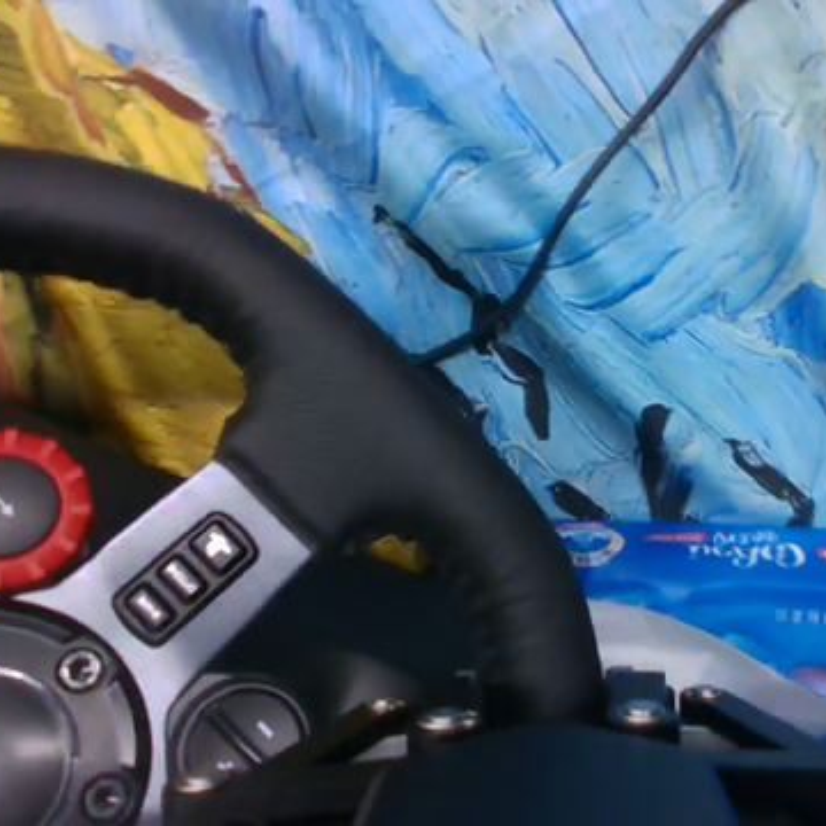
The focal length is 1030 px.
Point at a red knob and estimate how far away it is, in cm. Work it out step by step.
Position in the image: (1, 501)
Edge pixels: (1, 432), (1, 593)
Apparent size = 593 − 432 = 161 px
Real size ≈ 3.5 cm
Depth = focal length × real size ÷ apparent size = 1030 × 3.5 ÷ 161 = 22.4 cm
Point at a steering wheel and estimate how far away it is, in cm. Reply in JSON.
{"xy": [349, 457], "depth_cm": 24.3}
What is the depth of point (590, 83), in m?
0.314
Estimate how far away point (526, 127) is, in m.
0.317
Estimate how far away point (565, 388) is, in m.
0.351
